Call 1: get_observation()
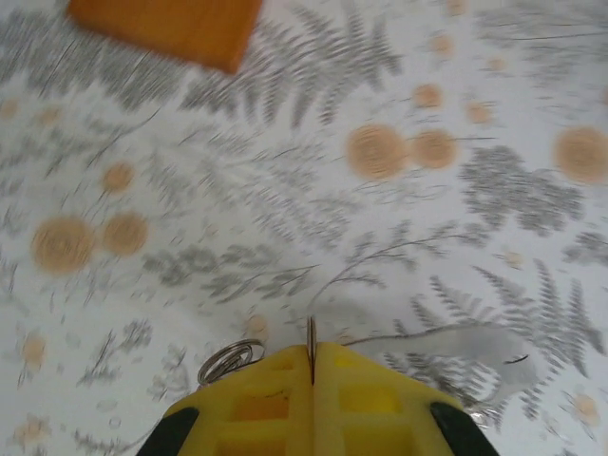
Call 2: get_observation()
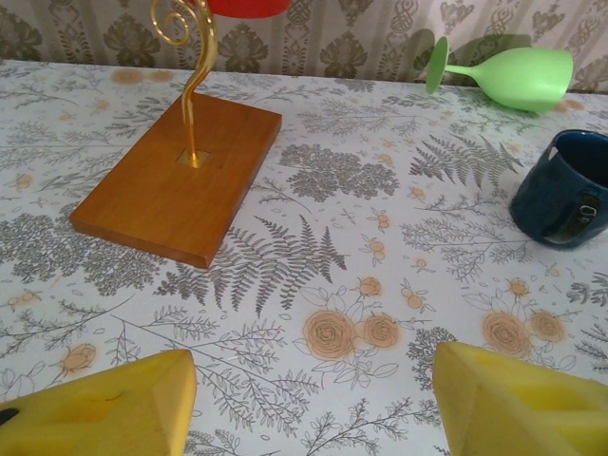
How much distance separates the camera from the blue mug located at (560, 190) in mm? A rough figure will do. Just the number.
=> 325
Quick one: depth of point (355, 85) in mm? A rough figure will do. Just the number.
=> 523
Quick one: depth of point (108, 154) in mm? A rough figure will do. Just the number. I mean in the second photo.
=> 375
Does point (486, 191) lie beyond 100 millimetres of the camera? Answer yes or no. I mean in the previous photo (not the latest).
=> yes
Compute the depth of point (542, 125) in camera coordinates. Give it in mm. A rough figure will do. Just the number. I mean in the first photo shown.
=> 261
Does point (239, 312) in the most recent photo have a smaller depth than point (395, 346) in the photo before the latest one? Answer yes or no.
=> no
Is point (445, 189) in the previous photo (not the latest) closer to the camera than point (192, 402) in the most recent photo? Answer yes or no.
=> no
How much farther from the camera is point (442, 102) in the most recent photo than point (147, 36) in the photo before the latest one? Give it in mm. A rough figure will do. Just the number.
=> 277
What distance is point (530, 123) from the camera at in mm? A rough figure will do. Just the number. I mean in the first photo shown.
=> 261
